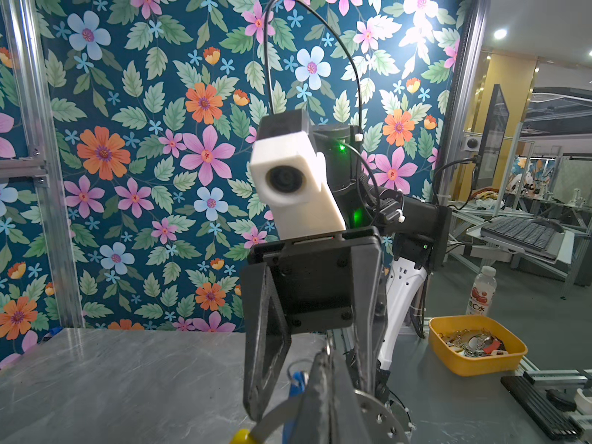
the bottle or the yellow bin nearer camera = the yellow bin
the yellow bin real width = 10.2in
